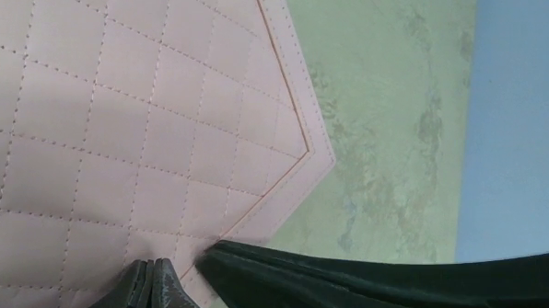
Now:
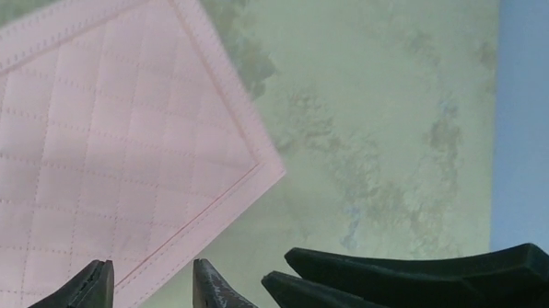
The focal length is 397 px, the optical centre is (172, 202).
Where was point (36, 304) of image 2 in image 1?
on the gripper
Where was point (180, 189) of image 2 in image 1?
[218, 183]
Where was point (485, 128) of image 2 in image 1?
[461, 121]
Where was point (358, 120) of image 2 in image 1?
[360, 105]
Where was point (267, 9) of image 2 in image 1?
out of view
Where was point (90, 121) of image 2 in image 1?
[97, 67]
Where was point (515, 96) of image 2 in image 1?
[487, 90]
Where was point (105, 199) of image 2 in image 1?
[116, 198]
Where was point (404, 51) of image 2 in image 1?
[403, 32]
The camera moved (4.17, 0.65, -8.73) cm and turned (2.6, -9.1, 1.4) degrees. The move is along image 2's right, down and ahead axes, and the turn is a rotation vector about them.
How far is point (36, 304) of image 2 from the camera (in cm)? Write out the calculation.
In image 1: it moves with the camera, so can't triangulate
Depth by eye ≈ 9.6 cm
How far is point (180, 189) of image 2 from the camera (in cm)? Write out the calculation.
In image 1: (218, 183)
Lens distortion: small
With the camera's turn undone = (218, 183) rotated by (-2.6, 9.1, -1.4) degrees = (283, 199)
Shift in x = 283 − 180 = 103 px
Pixels from centre = 283 − 172 = 111 px
Depth = (focal length × move right − pixels from centre × move ahead) / shift = (397 × 4.17 − 111 × (-8.73)) / 103 = (1655.49 − (-969.03)) / 103 = 2624.52 / 103 = 25.5 cm
